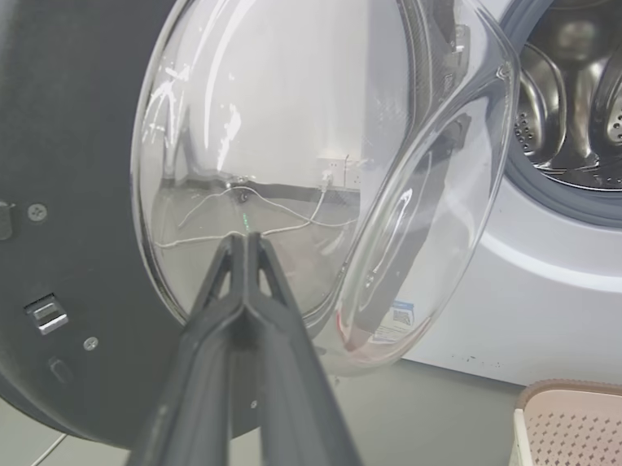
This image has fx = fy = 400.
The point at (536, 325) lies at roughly 60.6cm from the camera.
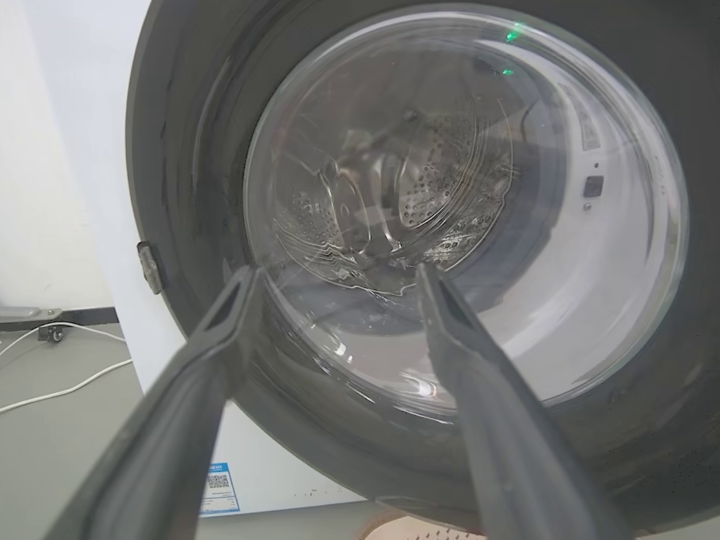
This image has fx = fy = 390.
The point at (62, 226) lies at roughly 93.0cm from the camera.
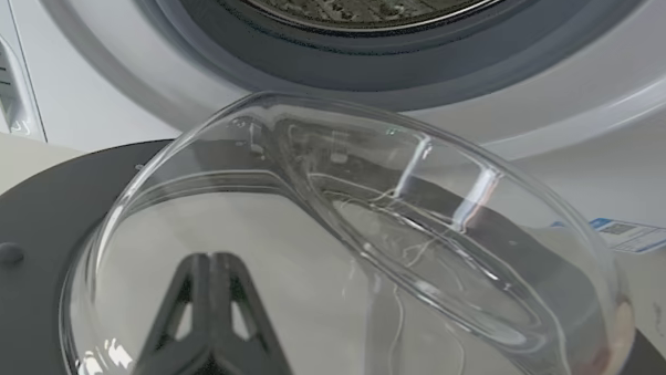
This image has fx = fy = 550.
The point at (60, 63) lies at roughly 43.5cm from the camera.
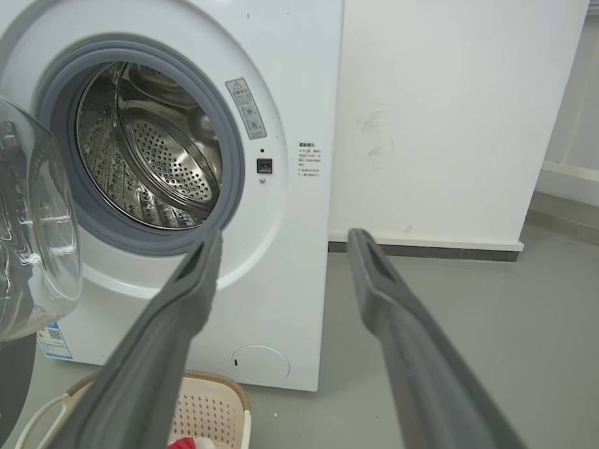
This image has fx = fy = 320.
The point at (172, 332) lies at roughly 7.5cm from the camera.
